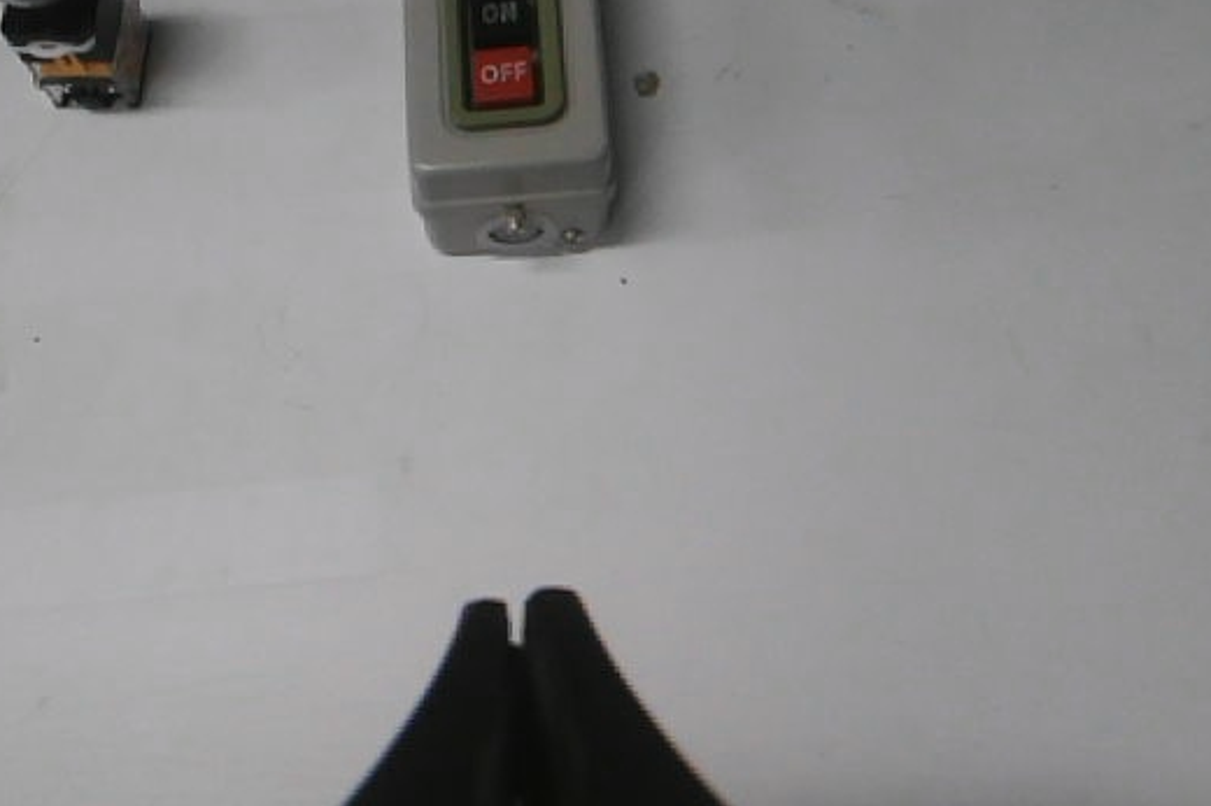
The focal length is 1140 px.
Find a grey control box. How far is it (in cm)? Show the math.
Pixel: (508, 105)
Endpoints: (405, 81), (605, 65)
Apparent span = √((605 - 405)² + (81 - 65)²) = 201 px
Physical span ≈ 5.7 cm
Distance from the camera = focal length × physical span / apparent span = 1140 × 5.7 / 201 = 32.3 cm
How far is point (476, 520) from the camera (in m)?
0.330
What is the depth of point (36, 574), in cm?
32.8
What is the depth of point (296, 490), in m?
0.335
